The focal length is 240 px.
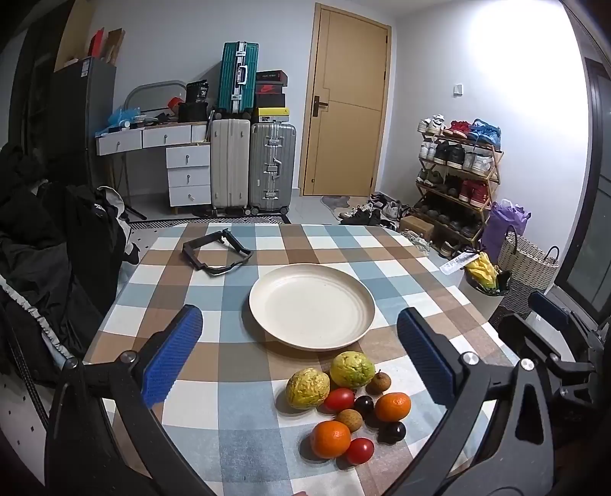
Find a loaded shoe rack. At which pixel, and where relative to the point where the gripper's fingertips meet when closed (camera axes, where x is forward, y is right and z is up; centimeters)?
(458, 179), offset (143.8, 131.2, 52.8)

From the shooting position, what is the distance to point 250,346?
0.34m

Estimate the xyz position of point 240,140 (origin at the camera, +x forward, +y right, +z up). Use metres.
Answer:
(1.809, -0.497, 0.830)

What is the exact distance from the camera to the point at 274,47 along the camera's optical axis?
1875 millimetres

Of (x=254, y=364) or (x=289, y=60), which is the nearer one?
(x=254, y=364)

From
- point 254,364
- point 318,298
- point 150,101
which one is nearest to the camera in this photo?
point 254,364

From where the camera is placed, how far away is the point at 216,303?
0.41m

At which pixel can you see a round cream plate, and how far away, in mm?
(267, 301), 427 mm

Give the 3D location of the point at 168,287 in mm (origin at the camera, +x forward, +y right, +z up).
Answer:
(430, -274, -99)

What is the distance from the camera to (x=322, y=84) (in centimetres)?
222.9

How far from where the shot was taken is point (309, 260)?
587mm

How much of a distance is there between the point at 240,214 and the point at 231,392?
192.9cm

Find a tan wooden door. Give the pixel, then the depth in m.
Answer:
(346,99), 2.392 m

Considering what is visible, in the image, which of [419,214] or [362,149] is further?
[362,149]

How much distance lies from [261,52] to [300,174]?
1507 mm

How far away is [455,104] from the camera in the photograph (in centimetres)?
163.4

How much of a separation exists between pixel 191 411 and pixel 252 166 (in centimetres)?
195.1

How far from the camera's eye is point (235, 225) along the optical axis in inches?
28.64

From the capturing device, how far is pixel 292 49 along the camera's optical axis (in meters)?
1.94

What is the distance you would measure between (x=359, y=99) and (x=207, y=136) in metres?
1.85
